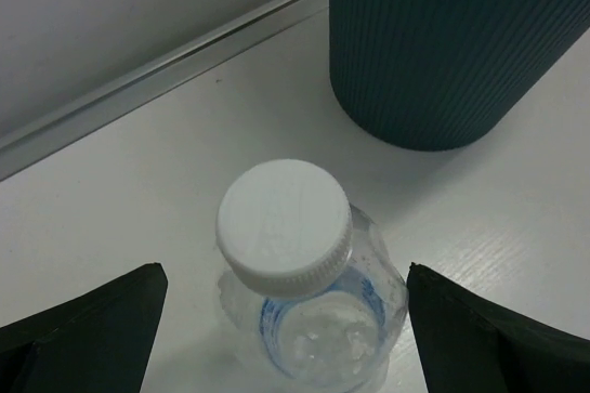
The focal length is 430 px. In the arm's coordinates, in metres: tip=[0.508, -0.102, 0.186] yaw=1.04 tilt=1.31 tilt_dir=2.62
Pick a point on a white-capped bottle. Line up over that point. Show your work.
White-capped bottle: at (307, 263)
Spot straight below the gripper: (281, 276)
Offset right in the image ~ 0.010 m
Offset up in the image ~ -0.013 m (measured parallel to the ground, though from here the point appears above the landing spot)
Image right, in the arm's axes = (cos(yaw), sin(yaw)) = (cos(1.04), sin(1.04)) = (0.506, 0.862)
Image up, in the arm's axes = (-sin(yaw), cos(yaw)) = (-0.862, 0.506)
Move = offset right * image right + offset up * image up = 0.010 * (0.506, 0.862) + (-0.013) * (-0.862, 0.506) = (0.016, 0.002) m
Goal = tip + move = (0.508, -0.102) + (0.016, 0.002) = (0.524, -0.100) m
Length of the move = sqrt(0.016**2 + 0.002**2) = 0.016 m
Lined up before moving (within 0.02 m)? 0.016 < 0.02, so yes
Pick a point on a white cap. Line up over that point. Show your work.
White cap: at (283, 214)
Spot straight below the gripper: (281, 276)
Offset right in the image ~ 0.004 m
Offset up in the image ~ 0.000 m
Image right, in the arm's axes = (cos(yaw), sin(yaw)) = (cos(1.04), sin(1.04)) = (0.506, 0.862)
Image up, in the arm's axes = (-sin(yaw), cos(yaw)) = (-0.862, 0.506)
Move = offset right * image right + offset up * image up = 0.004 * (0.506, 0.862) + 0.000 * (-0.862, 0.506) = (0.002, 0.003) m
Goal = tip + move = (0.508, -0.102) + (0.002, 0.003) = (0.510, -0.099) m
Length of the move = sqrt(0.002**2 + 0.003**2) = 0.004 m
Lined up before moving (within 0.02 m)? 0.004 < 0.02, so yes
